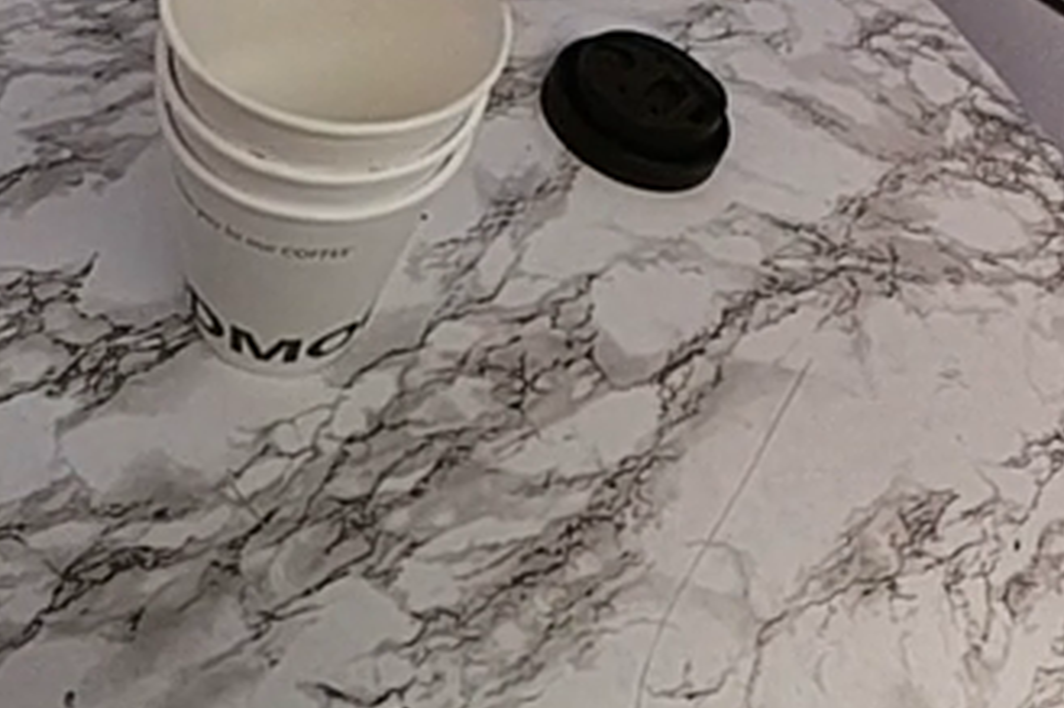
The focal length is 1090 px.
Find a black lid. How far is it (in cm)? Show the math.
Position in the image: (629, 98)
Edge pixels: (555, 68), (723, 152)
Apparent size = √((723 - 555)² + (152 - 68)²) = 188 px
Actual size ≈ 8.5 cm
Distance from the camera = focal length · actual size / apparent size = 1090 · 8.5 / 188 = 49.3 cm
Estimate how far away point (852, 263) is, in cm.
50.0
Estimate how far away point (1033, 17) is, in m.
0.683
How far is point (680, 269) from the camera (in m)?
0.456
